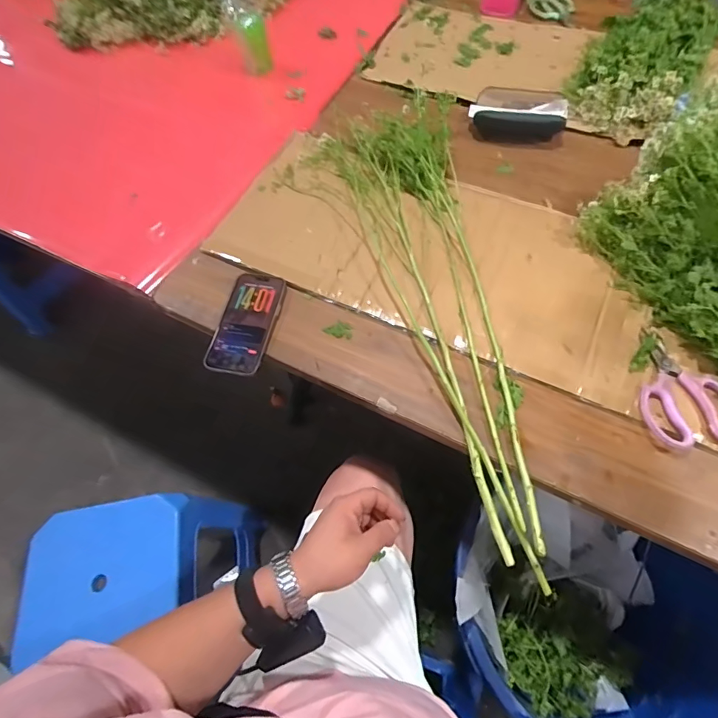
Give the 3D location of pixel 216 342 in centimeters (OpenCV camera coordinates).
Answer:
(-20.2, -2.4, 63.0)

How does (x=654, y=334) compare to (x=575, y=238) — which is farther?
(x=575, y=238)

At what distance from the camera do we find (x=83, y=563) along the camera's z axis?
782 mm

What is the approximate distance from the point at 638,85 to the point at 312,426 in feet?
3.533

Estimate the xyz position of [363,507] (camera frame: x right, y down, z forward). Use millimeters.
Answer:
(5, 169, 504)

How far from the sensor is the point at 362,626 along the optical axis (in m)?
0.586

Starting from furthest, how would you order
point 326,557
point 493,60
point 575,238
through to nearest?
point 493,60, point 575,238, point 326,557

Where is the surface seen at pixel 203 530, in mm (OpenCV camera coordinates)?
(-438, 484, 1249)

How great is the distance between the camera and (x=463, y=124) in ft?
2.754

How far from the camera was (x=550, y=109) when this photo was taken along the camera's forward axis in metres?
0.792

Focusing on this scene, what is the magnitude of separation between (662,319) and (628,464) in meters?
0.214

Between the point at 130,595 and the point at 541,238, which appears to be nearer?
the point at 541,238

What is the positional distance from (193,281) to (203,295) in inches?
1.03

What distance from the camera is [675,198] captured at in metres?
0.583

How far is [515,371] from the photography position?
0.575 metres

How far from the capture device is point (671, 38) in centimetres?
84.4

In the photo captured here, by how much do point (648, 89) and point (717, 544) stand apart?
0.720m

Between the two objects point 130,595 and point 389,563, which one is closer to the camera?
point 389,563

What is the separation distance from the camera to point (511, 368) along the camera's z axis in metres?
0.577

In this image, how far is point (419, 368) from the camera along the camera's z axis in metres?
0.596

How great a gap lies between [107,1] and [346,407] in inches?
46.11

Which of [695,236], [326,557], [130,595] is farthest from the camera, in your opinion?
[130,595]

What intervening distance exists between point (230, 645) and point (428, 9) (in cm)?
126.1
